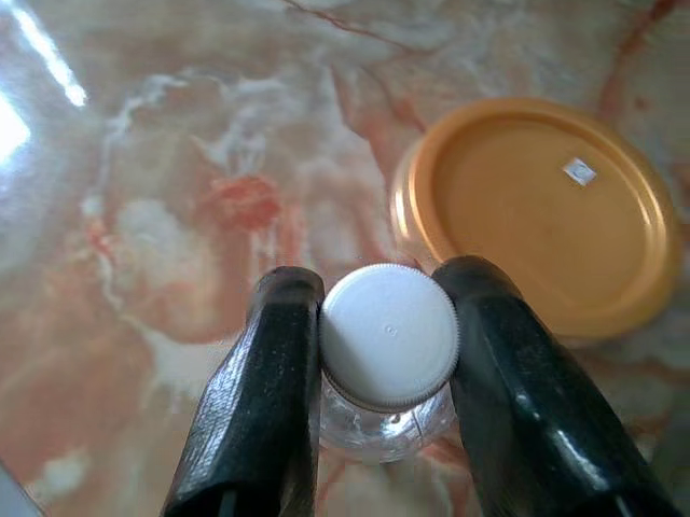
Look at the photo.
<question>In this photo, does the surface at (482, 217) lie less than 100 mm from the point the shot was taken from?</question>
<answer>Nope</answer>
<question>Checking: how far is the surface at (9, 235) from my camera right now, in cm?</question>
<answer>About 23.0 cm</answer>
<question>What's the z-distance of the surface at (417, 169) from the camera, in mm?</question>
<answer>About 203 mm</answer>
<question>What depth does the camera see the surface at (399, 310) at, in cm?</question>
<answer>About 8.2 cm</answer>
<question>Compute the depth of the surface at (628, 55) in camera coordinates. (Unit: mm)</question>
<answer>About 347 mm</answer>
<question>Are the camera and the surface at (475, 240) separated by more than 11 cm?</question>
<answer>Yep</answer>
